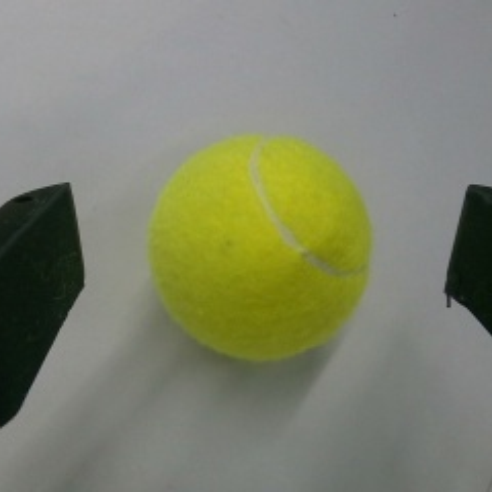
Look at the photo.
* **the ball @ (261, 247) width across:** 0.059 m
